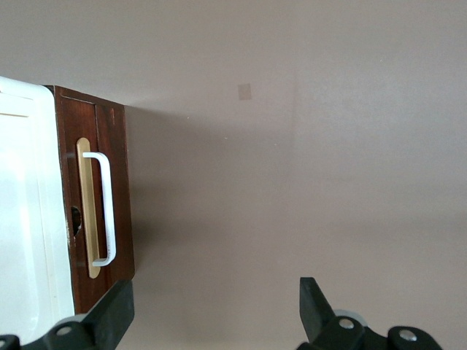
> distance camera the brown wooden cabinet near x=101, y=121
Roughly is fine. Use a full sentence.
The distance from the camera to the brown wooden cabinet near x=101, y=121 is 18 in.
